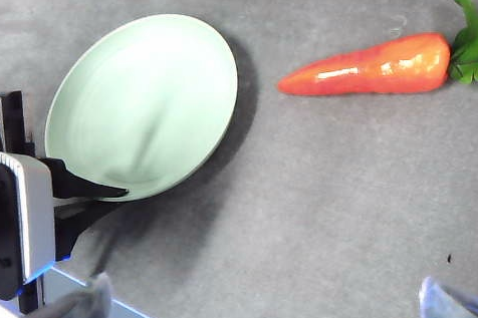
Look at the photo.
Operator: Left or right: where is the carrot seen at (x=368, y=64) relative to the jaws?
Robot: Right
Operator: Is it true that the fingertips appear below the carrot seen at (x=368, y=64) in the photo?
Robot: Yes
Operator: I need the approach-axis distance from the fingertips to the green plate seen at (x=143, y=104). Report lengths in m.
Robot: 0.339 m
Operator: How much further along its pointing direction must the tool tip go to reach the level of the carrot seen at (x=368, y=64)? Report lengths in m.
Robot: 0.249 m
